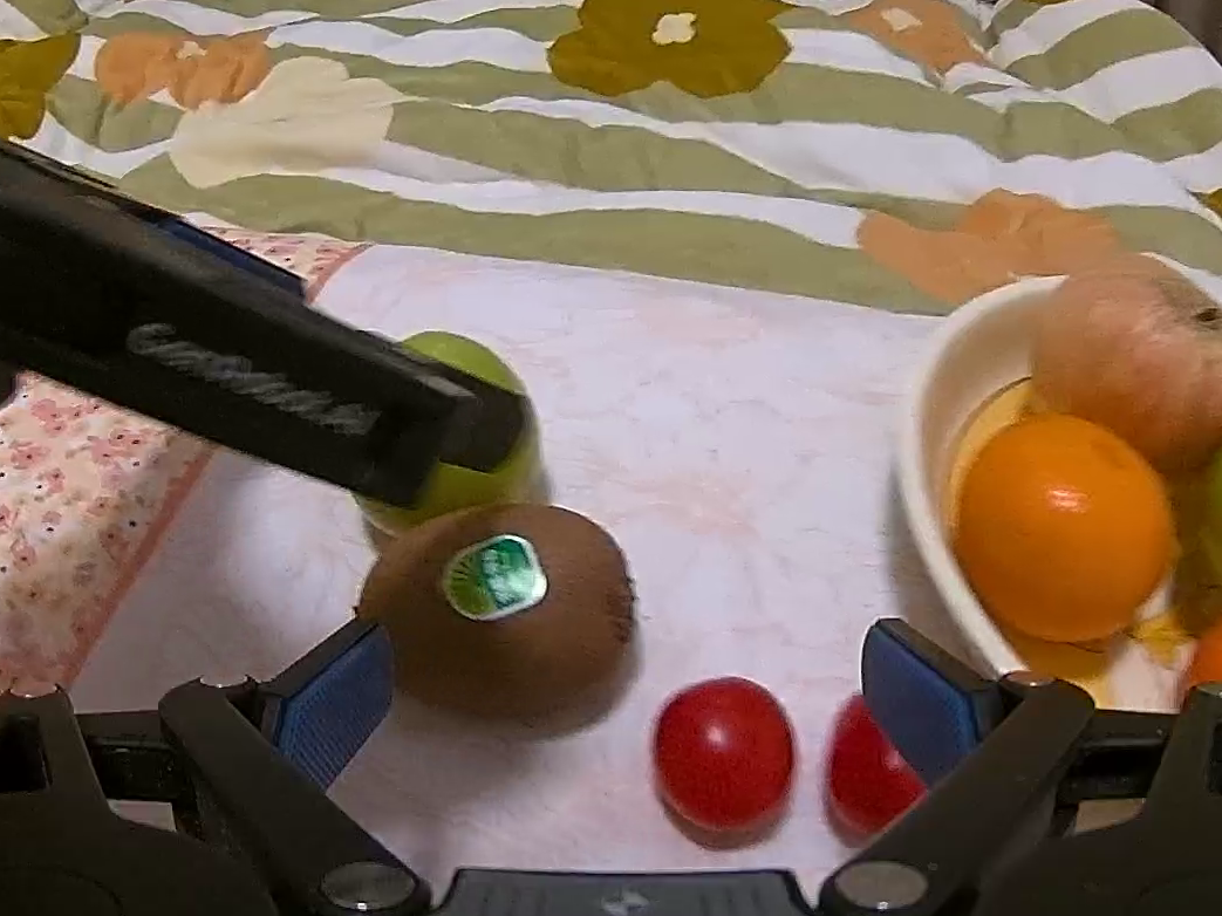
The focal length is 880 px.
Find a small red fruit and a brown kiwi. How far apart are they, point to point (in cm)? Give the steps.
Small red fruit: at (722, 738), depth ≈ 17.0 cm
Brown kiwi: at (539, 637), depth ≈ 18.0 cm
Gap across the image ≈ 4.2 cm
Depth gap = 18.0 − 17.0 = 1.0 cm
Distance = √(gap across the image² + depth gap²) = √(4.2² + 1.0²) = 4.3 cm
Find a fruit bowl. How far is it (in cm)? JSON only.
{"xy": [969, 384], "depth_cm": 25.3}
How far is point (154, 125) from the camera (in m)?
0.801
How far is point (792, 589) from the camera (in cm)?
22.3
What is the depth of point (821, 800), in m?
0.182
